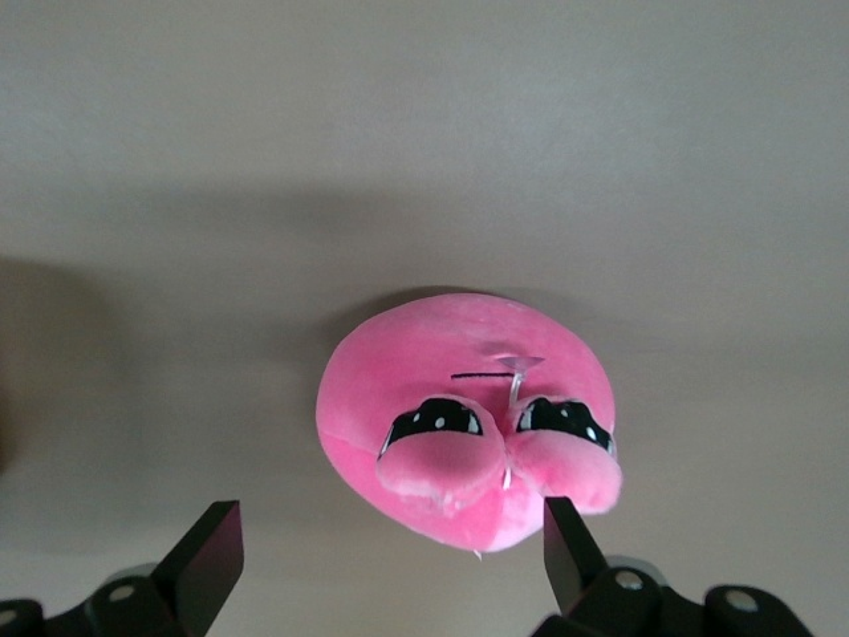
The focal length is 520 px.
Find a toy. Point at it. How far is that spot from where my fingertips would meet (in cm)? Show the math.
Where the fingertips would meet: at (393, 507), depth ≈ 16.4 cm
Toy: at (464, 410), depth ≈ 23.2 cm
Forward = object depth - fingertip depth = 23.2 - 16.4 = 6.8 cm
Right of the fingertips ≈ 2.8 cm
Down from the fingertips ≈ -1.9 cm
Straight-line distance = sqrt(forward^2 + right^2 + down^2) = sqrt(6.8^2 + 2.8^2 + (-1.9)^2) = 7.6 cm
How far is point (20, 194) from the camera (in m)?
0.354
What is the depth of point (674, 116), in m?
0.335
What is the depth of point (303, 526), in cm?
43.2
